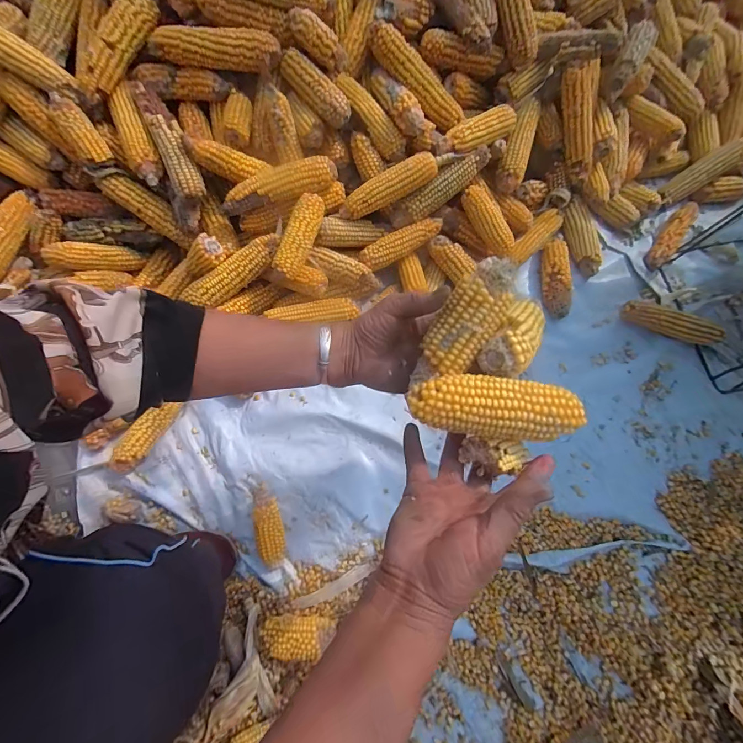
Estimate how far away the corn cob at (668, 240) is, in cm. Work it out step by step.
Endpoints: (692, 201), (653, 270)
Real span ~ 16.5 cm
Span in the image = sqrt((692 - 653)**2 + (270 - 201)**2) = 79 px
Focal length ~ 360 px
Distance = focal length * real span / span in the image = 360 * 16.5 / 79 = 75.2 cm
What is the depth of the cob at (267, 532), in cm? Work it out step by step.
Endpoints: (261, 485), (275, 567)
Real span ~ 14.0 cm
Span in the image = sqrt((275 - 261)**2 + (567 - 485)**2) = 83 px
Distance = focal length * real span / span in the image = 360 * 14.0 / 83 = 60.7 cm
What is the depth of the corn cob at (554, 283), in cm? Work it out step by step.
Endpoints: (553, 238), (559, 319)
Real span ~ 15.6 cm
Span in the image = sqrt((559 - 553)**2 + (319 - 238)**2) = 81 px
Distance = focal length * real span / span in the image = 360 * 15.6 / 81 = 69.3 cm
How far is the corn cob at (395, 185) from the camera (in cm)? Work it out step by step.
Endpoints: (341, 213), (436, 159)
Real span ~ 18.9 cm
Span in the image = sqrt((436 - 341)**2 + (213 - 159)**2) = 109 px
Distance = focal length * real span / span in the image = 360 * 18.9 / 109 = 62.4 cm
